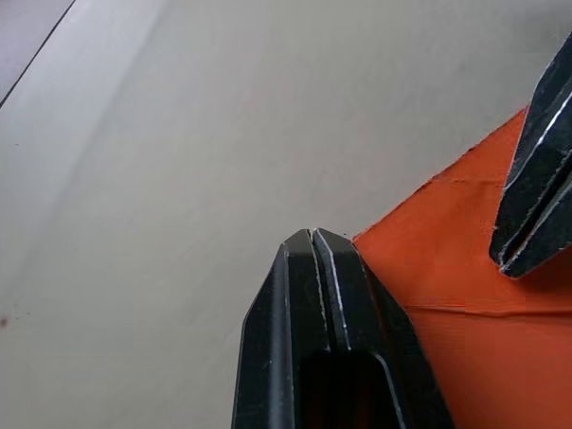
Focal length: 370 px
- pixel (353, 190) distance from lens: 0.110 m.
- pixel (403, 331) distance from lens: 0.065 m.
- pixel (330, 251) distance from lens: 0.075 m.
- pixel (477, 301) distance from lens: 0.087 m.
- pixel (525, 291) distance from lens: 0.085 m.
